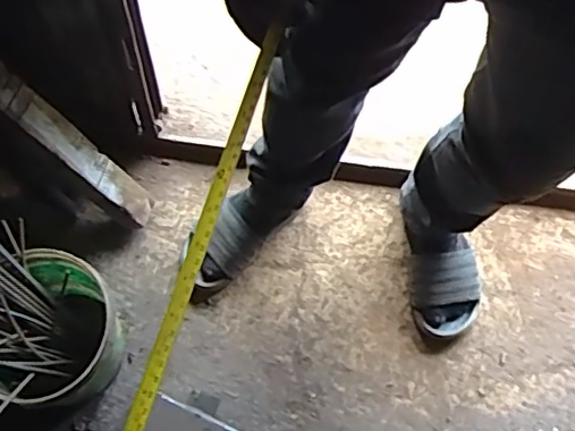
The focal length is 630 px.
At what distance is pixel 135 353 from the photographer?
963 millimetres

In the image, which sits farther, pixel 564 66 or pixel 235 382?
pixel 235 382

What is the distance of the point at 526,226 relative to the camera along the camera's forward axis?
1084 millimetres

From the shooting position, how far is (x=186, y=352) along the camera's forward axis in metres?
0.970

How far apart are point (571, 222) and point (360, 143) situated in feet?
1.194

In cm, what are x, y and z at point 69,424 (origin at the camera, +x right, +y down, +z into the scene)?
(-31.5, 30.3, 90.9)

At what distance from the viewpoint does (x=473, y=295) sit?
100.1cm

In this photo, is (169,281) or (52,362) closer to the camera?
(52,362)

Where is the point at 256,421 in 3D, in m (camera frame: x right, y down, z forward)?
(-0.046, 0.298, 0.937)

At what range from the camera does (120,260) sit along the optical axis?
39.61 inches

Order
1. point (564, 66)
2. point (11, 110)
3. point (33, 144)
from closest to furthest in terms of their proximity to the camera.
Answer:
1. point (564, 66)
2. point (11, 110)
3. point (33, 144)

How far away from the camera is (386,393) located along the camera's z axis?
0.971 metres

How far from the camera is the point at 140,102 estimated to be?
0.953 meters

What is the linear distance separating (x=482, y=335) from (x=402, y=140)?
0.346 m

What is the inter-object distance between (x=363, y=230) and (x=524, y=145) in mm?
462

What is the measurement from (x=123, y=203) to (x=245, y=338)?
0.281 meters

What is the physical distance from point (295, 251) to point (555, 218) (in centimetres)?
43.3

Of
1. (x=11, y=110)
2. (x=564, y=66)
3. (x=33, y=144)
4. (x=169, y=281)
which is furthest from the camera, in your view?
(x=169, y=281)

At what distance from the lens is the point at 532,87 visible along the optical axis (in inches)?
23.37

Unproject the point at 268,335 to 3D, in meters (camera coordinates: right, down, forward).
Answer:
(-0.031, 0.183, 0.985)

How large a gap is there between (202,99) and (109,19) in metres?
0.403

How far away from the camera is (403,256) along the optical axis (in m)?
1.045

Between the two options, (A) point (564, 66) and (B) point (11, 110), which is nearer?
(A) point (564, 66)
